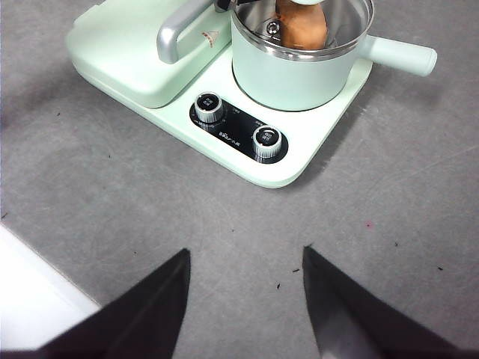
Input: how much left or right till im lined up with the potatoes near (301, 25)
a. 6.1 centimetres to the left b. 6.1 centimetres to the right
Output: b
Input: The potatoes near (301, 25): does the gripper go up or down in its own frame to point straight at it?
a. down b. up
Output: b
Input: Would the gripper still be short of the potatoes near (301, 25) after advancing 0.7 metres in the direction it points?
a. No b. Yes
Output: a
